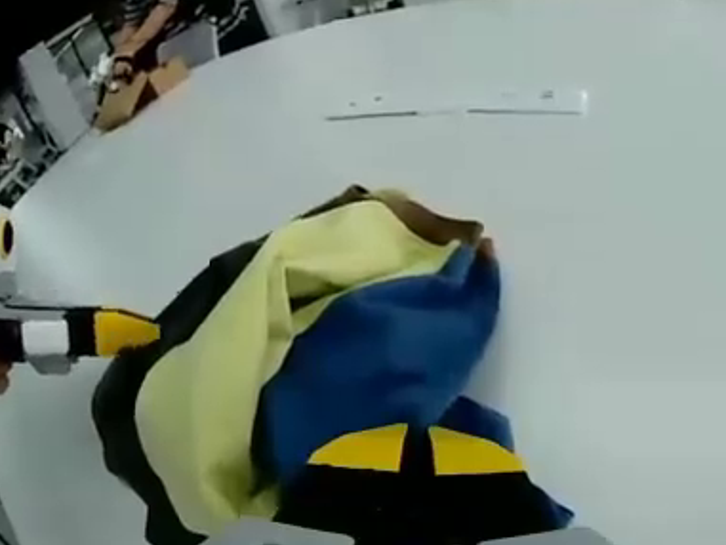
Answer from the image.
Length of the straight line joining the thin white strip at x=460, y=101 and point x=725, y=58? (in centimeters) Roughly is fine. 38
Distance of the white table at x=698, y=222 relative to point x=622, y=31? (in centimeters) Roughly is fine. 43
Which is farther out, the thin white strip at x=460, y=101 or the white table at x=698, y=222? thin white strip
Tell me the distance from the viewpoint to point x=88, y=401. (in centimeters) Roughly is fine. 27
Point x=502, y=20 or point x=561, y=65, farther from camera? point x=502, y=20
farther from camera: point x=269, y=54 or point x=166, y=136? point x=269, y=54
